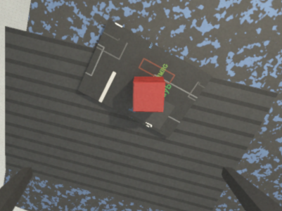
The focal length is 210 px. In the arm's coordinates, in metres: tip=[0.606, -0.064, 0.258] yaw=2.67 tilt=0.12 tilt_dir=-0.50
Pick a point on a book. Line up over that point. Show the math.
Book: pixel (141, 60)
Spot straight below the gripper: (137, 90)
Gap right in the image ≈ 0.003 m
Gap up in the image ≈ 0.034 m
Image right, in the arm's axes = (cos(yaw), sin(yaw)) = (cos(2.67), sin(2.67)) = (-0.891, 0.454)
Image up, in the arm's axes = (-sin(yaw), cos(yaw)) = (-0.454, -0.891)
Move = gap right × image right + gap up × image up = 0.003 × (-0.891, 0.454) + 0.034 × (-0.454, -0.891) = (-0.018, -0.029) m
Goal = tip + move = (0.606, -0.064) + (-0.018, -0.029) = (0.588, -0.093) m
Length of the move = √((-0.018)² + (-0.029)²) = 0.034 m
Already lined up (within 0.02 m)? 0.034 ≥ 0.02, so no
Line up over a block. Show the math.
Block: pixel (148, 94)
Spot straight below the gripper: (137, 90)
Gap right in the image ≈ 0.016 m
Gap up in the image ≈ -0.007 m
Image right, in the arm's axes = (cos(yaw), sin(yaw)) = (cos(2.67), sin(2.67)) = (-0.891, 0.454)
Image up, in the arm's axes = (-sin(yaw), cos(yaw)) = (-0.454, -0.891)
Move = gap right × image right + gap up × image up = 0.016 × (-0.891, 0.454) + (-0.007) × (-0.454, -0.891) = (-0.011, 0.014) m
Goal = tip + move = (0.606, -0.064) + (-0.011, 0.014) = (0.595, -0.050) m
Length of the move = √((-0.011)² + 0.014²) = 0.018 m
Already lined up (within 0.02 m)? 0.018 < 0.02, so yes
